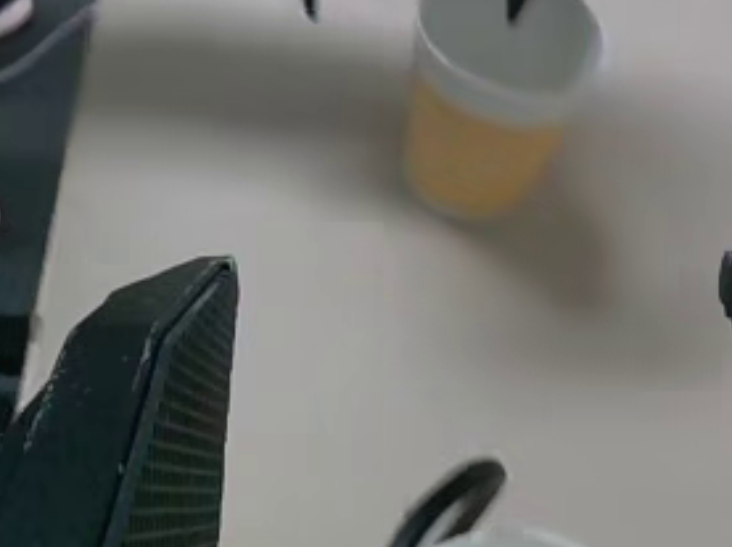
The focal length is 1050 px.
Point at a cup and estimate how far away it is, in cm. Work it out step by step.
Location: (484, 88)
Edges: (413, 83), (576, 98)
Apparent size = √((576 − 413)² + (98 − 83)²) = 164 px
Real size ≈ 5.9 cm
Distance = focal length × real size / apparent size = 1050 × 5.9 / 164 = 37.8 cm
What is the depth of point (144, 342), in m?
0.078
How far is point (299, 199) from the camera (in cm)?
41.9
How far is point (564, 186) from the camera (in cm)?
44.6
